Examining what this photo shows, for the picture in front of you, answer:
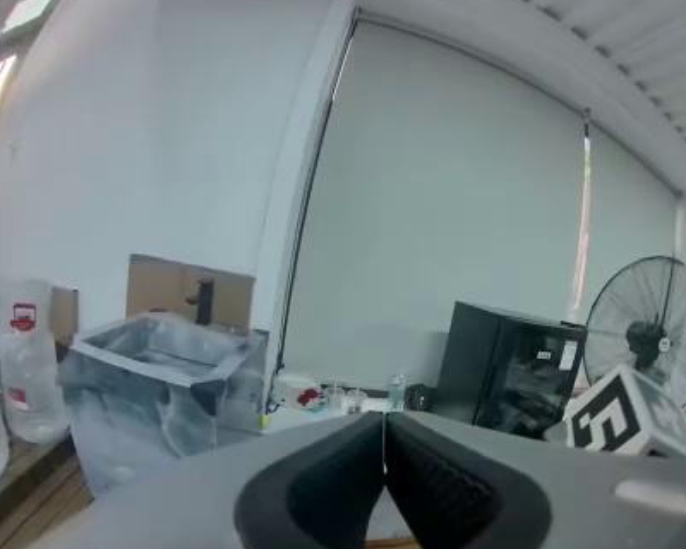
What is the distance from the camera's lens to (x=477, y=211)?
1292 millimetres

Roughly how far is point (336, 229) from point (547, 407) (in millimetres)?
1194

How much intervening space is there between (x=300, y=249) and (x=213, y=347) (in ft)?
1.971

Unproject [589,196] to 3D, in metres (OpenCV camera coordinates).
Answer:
(1.712, -0.585, 1.314)

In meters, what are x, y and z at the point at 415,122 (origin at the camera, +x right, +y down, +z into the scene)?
(0.375, -0.835, 1.266)

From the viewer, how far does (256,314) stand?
1.056 metres

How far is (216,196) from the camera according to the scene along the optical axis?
105.2 cm

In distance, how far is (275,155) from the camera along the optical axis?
105.5cm

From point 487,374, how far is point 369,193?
3.226ft

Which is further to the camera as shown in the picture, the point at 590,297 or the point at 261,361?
the point at 590,297

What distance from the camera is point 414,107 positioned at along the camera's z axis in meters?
1.263

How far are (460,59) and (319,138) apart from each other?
106.0 cm

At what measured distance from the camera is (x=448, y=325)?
1.308 metres

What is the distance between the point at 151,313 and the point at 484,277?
1.613 meters

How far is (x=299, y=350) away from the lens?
1.299 meters

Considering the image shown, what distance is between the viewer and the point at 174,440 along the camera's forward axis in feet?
1.726

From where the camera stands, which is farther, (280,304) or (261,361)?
(280,304)

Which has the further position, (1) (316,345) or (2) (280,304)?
(1) (316,345)

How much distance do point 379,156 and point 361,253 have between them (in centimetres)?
51.0

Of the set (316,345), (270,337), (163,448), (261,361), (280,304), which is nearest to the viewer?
(163,448)

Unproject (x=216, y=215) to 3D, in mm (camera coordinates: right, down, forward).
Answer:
(-533, -249, 1055)

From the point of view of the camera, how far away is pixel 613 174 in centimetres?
132.1

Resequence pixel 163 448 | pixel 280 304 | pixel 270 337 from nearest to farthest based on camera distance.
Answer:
pixel 163 448 → pixel 270 337 → pixel 280 304
